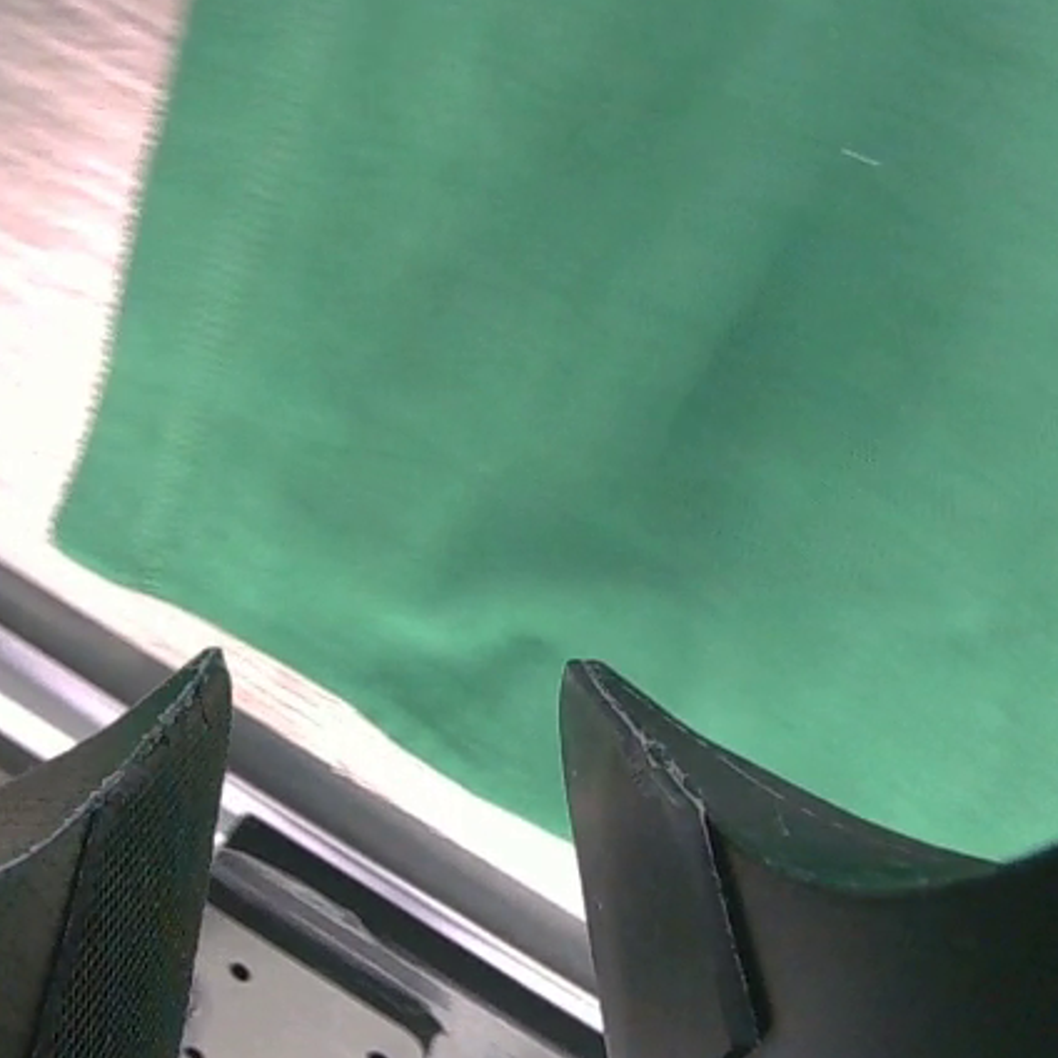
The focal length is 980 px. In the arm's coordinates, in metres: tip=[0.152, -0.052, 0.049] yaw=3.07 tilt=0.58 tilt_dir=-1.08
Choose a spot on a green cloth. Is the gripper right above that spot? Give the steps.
Green cloth: pixel (717, 328)
Spot straight below the gripper: (471, 586)
Error right in the picture ~ 0.039 m
Error up in the picture ~ 0.050 m
Picture right, in the arm's axes = (cos(yaw), sin(yaw)) = (cos(3.07), sin(3.07)) = (-0.997, 0.072)
Picture up, in the arm's axes = (-sin(yaw), cos(yaw)) = (-0.072, -0.997)
Move = error right * picture right + error up * picture up = 0.039 * (-0.997, 0.072) + 0.050 * (-0.072, -0.997) = (-0.042, -0.047) m
Goal = tip + move = (0.152, -0.052) + (-0.042, -0.047) = (0.110, -0.099) m
Distance to move = sqrt((-0.042)**2 + (-0.047)**2) = 0.063 m
Lined up (within 0.02 m)? 0.063 >= 0.02, so no
